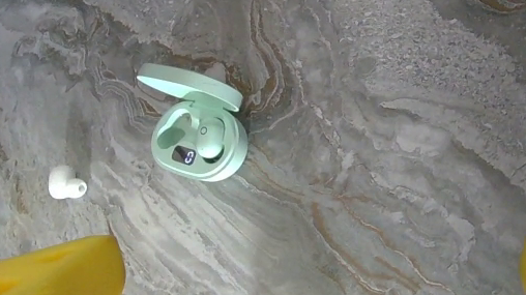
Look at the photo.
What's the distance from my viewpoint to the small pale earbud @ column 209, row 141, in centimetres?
The small pale earbud @ column 209, row 141 lies at roughly 20.9 cm from the camera.
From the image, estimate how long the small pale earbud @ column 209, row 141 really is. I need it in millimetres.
Along its longest axis, the small pale earbud @ column 209, row 141 measures 21 mm.
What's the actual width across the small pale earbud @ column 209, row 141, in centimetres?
In reality, the small pale earbud @ column 209, row 141 is 1.3 cm wide.
